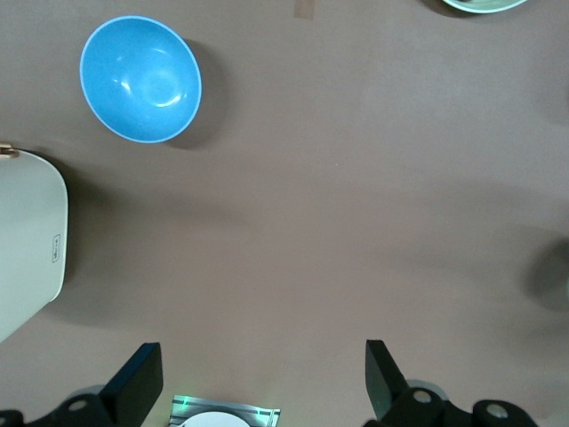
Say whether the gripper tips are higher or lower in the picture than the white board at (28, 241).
lower

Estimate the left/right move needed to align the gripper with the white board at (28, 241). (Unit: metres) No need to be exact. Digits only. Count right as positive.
-0.30

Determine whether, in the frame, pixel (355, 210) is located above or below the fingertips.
above

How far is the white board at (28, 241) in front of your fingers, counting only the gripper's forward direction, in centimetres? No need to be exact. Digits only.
24

